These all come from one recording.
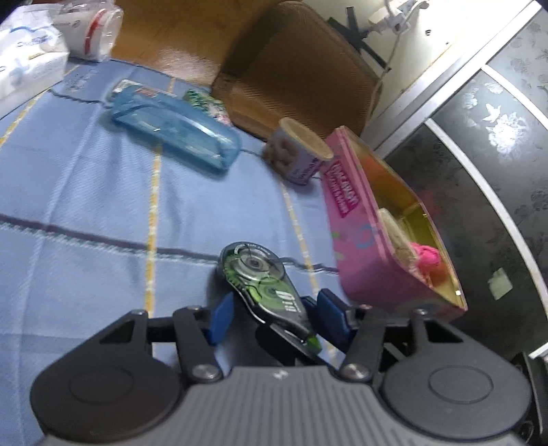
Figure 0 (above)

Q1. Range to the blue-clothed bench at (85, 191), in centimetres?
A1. 13.9 cm

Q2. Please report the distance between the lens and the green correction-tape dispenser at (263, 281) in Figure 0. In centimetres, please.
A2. 14.5 cm

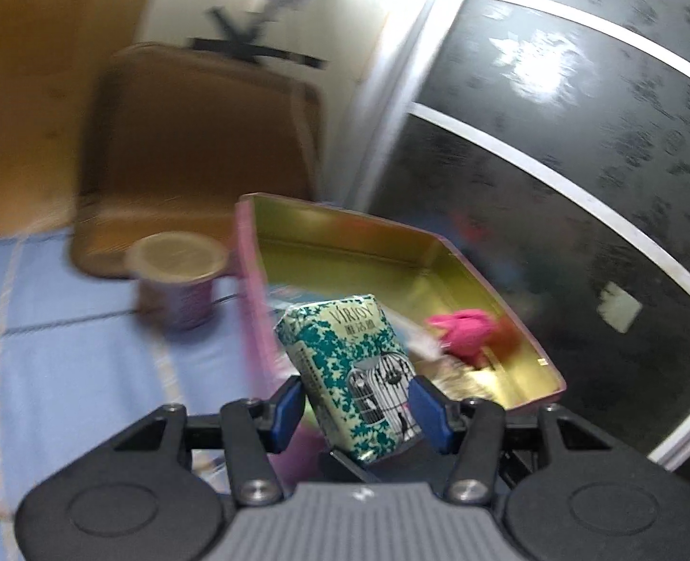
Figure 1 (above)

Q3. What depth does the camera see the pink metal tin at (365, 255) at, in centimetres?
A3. 50.3 cm

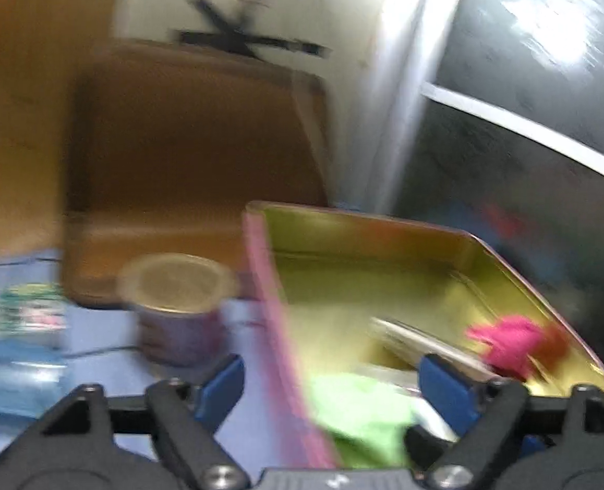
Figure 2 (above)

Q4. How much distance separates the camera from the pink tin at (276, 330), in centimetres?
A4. 24.3 cm

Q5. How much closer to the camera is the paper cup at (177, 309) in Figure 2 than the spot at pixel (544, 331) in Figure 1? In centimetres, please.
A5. 21.0 cm

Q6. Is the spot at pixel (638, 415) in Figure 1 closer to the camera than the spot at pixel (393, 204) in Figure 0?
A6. yes

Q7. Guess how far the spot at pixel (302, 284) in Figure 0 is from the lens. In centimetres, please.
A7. 23.0 cm

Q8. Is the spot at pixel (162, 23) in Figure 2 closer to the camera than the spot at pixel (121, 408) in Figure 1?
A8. no

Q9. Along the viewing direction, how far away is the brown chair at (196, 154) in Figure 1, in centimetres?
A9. 43.3 cm

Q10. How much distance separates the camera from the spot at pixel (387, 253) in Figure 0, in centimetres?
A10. 23.2 cm

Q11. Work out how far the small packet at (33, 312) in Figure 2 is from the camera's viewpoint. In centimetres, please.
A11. 25.8 cm

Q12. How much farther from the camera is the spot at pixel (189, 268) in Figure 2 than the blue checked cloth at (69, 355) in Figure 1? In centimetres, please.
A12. 9.9 cm

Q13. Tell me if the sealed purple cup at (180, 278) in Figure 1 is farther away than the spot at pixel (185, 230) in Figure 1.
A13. no

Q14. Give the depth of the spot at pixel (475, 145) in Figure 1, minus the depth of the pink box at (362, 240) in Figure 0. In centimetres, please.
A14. 25.2 cm

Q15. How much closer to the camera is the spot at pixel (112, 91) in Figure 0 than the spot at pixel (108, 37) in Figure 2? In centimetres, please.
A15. 15.6 cm

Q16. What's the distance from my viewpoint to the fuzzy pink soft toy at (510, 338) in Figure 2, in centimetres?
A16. 33.4 cm

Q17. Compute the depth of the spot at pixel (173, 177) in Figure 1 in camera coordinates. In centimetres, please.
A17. 42.7 cm

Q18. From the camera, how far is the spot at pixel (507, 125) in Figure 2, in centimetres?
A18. 47.3 cm

